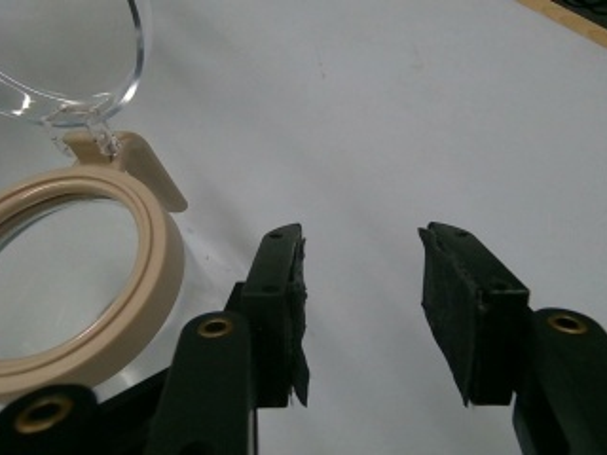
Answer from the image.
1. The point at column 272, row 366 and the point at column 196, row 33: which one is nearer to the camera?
The point at column 272, row 366.
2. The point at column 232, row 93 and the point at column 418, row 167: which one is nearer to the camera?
The point at column 418, row 167.
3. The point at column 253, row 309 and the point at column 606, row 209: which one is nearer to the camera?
The point at column 253, row 309.
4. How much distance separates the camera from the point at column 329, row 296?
Approximately 21.6 cm.
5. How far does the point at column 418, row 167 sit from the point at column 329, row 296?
Approximately 10.2 cm.
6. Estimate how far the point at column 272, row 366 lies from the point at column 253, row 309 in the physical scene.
Approximately 1.1 cm.
